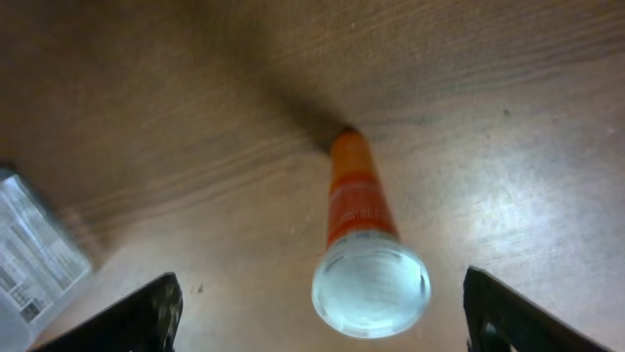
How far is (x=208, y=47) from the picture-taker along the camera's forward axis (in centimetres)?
19.8

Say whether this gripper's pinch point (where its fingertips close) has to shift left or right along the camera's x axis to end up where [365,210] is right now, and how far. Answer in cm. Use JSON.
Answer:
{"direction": "right", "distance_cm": 2.0}

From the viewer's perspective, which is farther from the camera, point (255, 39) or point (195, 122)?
point (195, 122)

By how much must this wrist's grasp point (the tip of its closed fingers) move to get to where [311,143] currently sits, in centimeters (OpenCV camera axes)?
(0.1, -5.6, 12.2)

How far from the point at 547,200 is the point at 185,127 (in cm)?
25.7

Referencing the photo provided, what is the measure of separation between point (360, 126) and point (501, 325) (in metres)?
0.151

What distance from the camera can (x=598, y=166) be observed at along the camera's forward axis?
0.207 m

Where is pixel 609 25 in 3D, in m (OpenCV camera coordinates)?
(0.169, -0.084, 0.177)

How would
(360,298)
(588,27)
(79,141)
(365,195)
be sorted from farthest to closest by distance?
(79,141), (588,27), (365,195), (360,298)

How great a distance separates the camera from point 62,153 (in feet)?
0.766

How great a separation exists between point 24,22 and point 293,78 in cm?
17.5

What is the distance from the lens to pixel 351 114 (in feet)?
0.679

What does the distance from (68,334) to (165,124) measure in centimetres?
18.0

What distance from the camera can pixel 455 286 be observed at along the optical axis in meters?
0.251

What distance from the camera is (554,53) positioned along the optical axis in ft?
0.604

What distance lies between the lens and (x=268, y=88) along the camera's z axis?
20.5 cm

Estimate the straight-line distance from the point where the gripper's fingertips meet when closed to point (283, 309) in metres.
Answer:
0.198

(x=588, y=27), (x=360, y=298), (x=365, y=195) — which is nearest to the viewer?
(x=360, y=298)

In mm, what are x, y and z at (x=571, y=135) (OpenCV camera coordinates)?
(168, -25, 201)

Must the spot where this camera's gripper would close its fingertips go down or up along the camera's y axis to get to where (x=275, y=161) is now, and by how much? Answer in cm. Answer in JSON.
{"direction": "up", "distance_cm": 4.4}

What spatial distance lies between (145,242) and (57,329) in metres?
0.157

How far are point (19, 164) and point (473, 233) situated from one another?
347 millimetres

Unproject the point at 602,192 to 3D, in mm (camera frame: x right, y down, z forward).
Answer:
(199, 12, 214)

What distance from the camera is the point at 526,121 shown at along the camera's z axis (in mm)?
200

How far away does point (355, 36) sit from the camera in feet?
0.621

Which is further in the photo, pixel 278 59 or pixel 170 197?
pixel 170 197

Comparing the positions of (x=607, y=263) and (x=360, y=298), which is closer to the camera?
(x=360, y=298)
